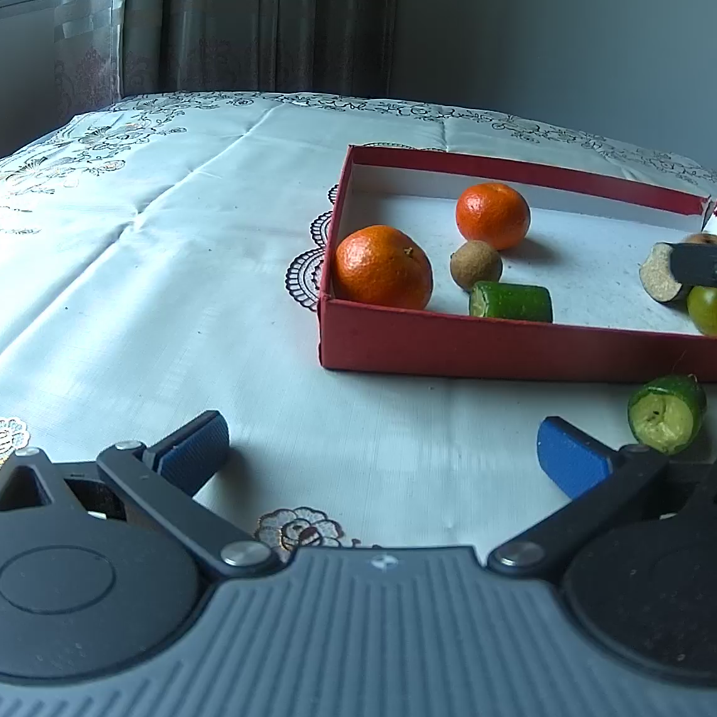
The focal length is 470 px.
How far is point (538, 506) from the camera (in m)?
0.140
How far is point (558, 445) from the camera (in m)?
0.126
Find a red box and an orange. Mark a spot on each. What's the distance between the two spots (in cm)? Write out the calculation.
Red box: at (412, 189), depth ≈ 32.7 cm
Orange: at (381, 266), depth ≈ 18.4 cm
Offset across the image ≈ 7.0 cm
Depth offset = 32.7 - 18.4 = 14.3 cm
Total distance = √(offset across the image² + depth offset²) = √(7.0² + 14.3²) = 15.9 cm
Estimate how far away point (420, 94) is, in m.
1.255
